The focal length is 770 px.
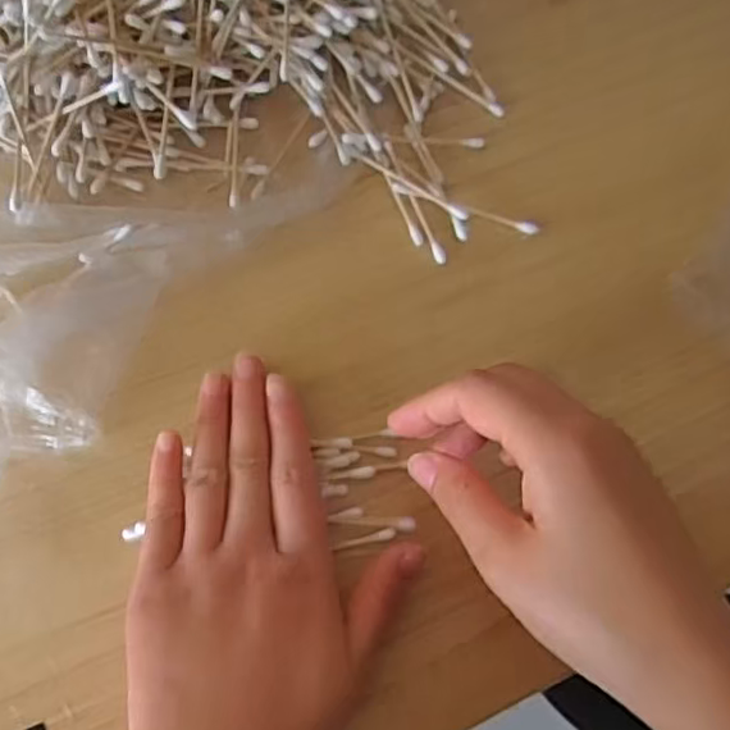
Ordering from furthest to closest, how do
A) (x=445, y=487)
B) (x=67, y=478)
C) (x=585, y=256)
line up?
(x=585, y=256)
(x=67, y=478)
(x=445, y=487)

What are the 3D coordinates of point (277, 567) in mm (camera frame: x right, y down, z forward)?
(-33, 77, 291)

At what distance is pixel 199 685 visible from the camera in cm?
26.5

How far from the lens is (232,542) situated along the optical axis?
29.9 centimetres

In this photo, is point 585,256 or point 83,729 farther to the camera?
point 585,256

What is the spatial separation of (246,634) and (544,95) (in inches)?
11.62

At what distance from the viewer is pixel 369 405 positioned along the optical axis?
0.342 meters

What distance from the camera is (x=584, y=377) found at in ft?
1.146

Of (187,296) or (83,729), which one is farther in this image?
(187,296)

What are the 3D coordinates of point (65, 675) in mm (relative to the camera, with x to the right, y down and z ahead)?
(-119, 124, 307)

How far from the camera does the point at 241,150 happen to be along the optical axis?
14.76 inches

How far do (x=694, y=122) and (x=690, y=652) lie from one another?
0.274 meters

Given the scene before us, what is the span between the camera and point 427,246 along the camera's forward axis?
1.198ft

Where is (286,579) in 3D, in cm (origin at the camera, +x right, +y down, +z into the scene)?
(-3.0, 8.1, 28.9)

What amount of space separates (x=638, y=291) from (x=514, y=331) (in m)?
0.063

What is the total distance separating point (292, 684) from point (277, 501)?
2.72 inches

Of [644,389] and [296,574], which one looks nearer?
[296,574]

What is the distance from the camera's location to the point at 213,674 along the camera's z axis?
0.268 metres

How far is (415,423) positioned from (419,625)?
85mm

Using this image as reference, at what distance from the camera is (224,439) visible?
322 mm

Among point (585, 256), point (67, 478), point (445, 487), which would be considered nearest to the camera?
point (445, 487)

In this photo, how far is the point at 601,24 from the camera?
0.418 metres

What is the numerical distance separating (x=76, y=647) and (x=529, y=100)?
1.083ft
